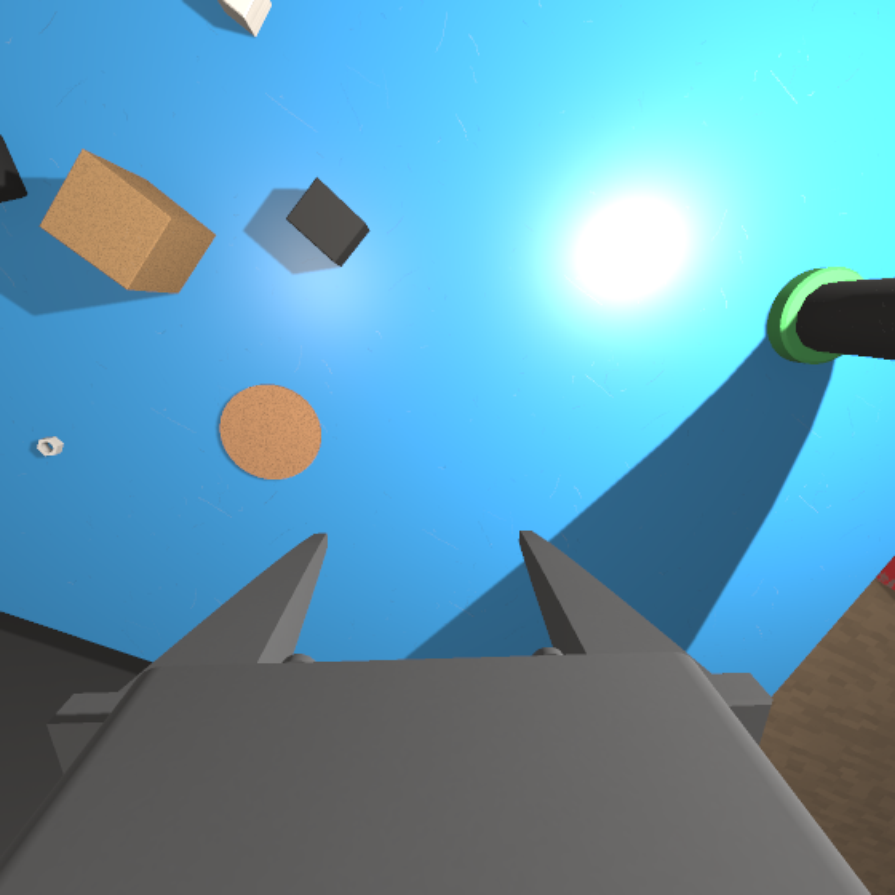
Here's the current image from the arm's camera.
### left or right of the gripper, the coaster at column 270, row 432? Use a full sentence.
The coaster at column 270, row 432 lies to the gripper's left.

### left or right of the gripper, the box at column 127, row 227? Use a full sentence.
The box at column 127, row 227 lies to the gripper's left.

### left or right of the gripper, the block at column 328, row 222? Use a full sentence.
The block at column 328, row 222 lies to the gripper's left.

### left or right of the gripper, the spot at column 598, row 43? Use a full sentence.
The spot at column 598, row 43 lies to the gripper's right.

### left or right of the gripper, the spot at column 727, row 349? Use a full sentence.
The spot at column 727, row 349 lies to the gripper's right.

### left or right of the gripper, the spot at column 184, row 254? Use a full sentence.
The spot at column 184, row 254 lies to the gripper's left.

